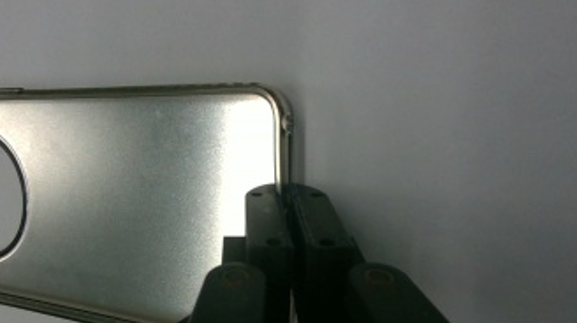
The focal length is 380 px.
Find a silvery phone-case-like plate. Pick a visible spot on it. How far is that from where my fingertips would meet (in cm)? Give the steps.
Where the fingertips would meet: at (284, 215), depth ≈ 11.4 cm
Silvery phone-case-like plate: at (141, 158), depth ≈ 11.4 cm
Ahead = object depth − fingertip depth = 11.4 − 11.4 = 0.0 cm
Right of the fingertips ≈ -4.3 cm
Down from the fingertips ≈ -1.7 cm
Straight-line distance = √(ahead² + right² + down²) = √(0.0² + (-4.3)² + (-1.7)²) = 4.6 cm
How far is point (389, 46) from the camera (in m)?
0.098
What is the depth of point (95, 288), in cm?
13.5
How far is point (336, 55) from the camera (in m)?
0.103
